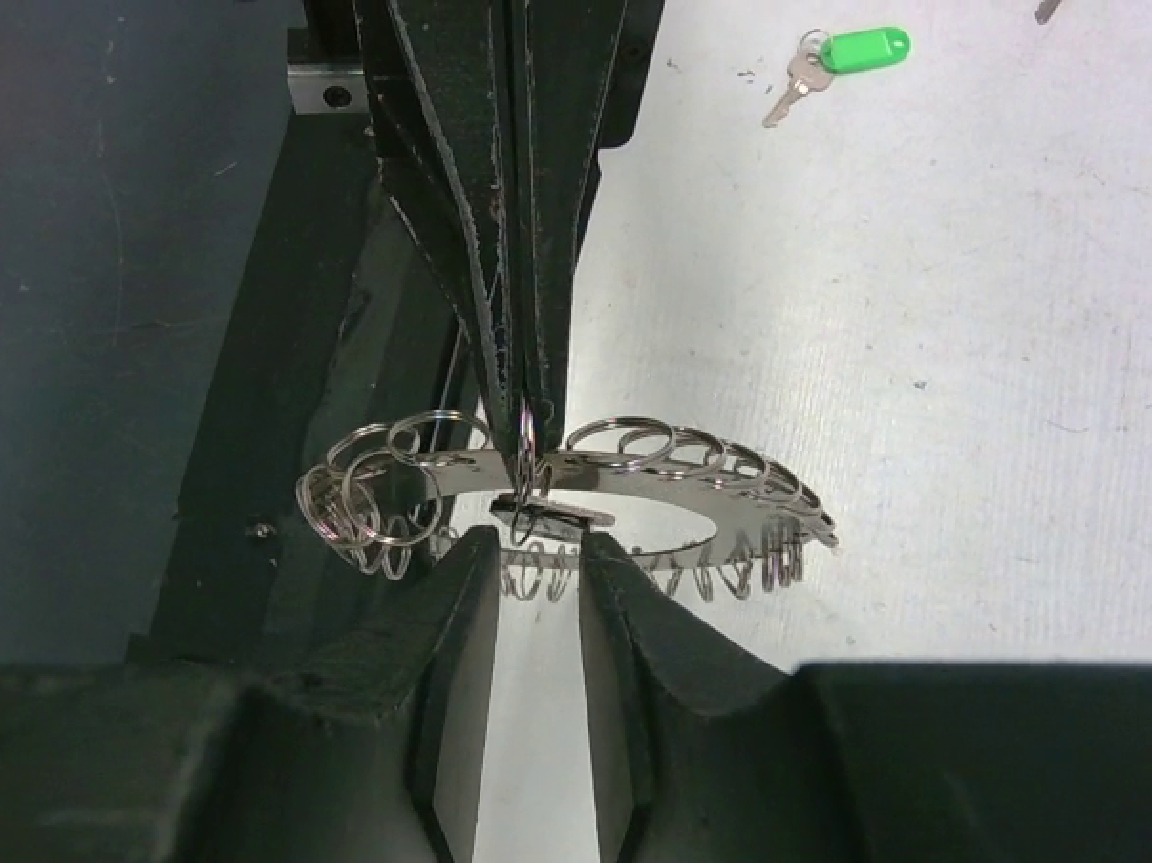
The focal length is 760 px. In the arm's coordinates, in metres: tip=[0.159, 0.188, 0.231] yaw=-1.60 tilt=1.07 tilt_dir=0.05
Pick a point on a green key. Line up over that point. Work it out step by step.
Green key: pixel (851, 52)
Spot straight below the gripper: (609, 584)
Offset right in the image ≈ 0.138 m
Offset up in the image ≈ 0.286 m
Image right, in the arm's axes = (cos(yaw), sin(yaw)) = (cos(-1.60), sin(-1.60)) = (-0.029, -1.000)
Image up, in the arm's axes = (-sin(yaw), cos(yaw)) = (1.000, -0.029)
Move = offset right * image right + offset up * image up = 0.138 * (-0.029, -1.000) + 0.286 * (1.000, -0.029) = (0.282, -0.146) m
New position = tip + move = (0.159, 0.188) + (0.282, -0.146) = (0.441, 0.042) m
Distance to move = sqrt(0.282^2 + (-0.146)^2) = 0.318 m
Lined up before moving (within 0.02 m)? 0.318 >= 0.02, so no
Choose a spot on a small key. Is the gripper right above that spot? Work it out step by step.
Small key: pixel (809, 77)
Spot straight below the gripper: (609, 584)
Offset right in the image ≈ 0.115 m
Offset up in the image ≈ 0.276 m
Image right, in the arm's axes = (cos(yaw), sin(yaw)) = (cos(-1.60), sin(-1.60)) = (-0.029, -1.000)
Image up, in the arm's axes = (-sin(yaw), cos(yaw)) = (1.000, -0.029)
Move = offset right * image right + offset up * image up = 0.115 * (-0.029, -1.000) + 0.276 * (1.000, -0.029) = (0.273, -0.123) m
New position = tip + move = (0.159, 0.188) + (0.273, -0.123) = (0.432, 0.065) m
Distance to move = sqrt(0.273^2 + (-0.123)^2) = 0.299 m
Lined up (within 0.02 m)? 0.299 >= 0.02, so no
